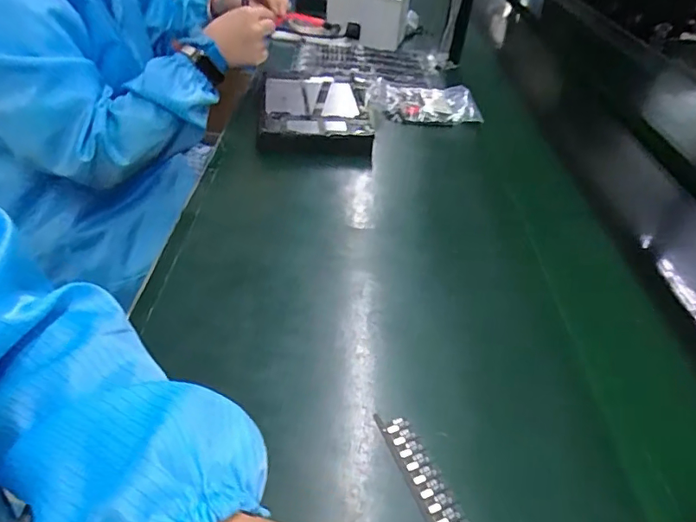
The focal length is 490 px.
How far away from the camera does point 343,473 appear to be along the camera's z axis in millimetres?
330

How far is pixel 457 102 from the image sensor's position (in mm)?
866

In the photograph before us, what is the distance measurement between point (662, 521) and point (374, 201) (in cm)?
41.1

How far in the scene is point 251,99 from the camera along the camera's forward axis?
71.7 cm

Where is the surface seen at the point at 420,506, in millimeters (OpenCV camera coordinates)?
(48, 159, 316)

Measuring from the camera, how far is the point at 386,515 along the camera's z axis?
0.312m

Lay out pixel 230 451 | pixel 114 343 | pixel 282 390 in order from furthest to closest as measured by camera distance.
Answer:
pixel 282 390 > pixel 114 343 > pixel 230 451

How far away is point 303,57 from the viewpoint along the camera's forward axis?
3.314 ft

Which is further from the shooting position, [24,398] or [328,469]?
[328,469]

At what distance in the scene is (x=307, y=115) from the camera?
2.329 feet

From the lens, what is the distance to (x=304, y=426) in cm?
35.2

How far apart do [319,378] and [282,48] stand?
2.883 feet

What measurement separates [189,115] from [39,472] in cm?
49.8

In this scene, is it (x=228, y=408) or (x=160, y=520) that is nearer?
(x=160, y=520)

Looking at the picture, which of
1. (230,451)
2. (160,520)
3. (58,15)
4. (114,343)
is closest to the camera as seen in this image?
(160,520)

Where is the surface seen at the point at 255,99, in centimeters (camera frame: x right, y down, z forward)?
(-13.2, -23.3, 72.3)

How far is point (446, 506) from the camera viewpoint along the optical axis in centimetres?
31.3

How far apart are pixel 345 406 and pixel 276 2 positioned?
2.096 ft

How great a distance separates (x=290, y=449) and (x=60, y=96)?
19.93 inches

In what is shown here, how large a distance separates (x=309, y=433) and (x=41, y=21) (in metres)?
0.546

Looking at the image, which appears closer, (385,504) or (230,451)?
(230,451)

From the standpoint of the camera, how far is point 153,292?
451 millimetres

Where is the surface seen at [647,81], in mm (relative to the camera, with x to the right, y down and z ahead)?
(1290, -775, 2015)
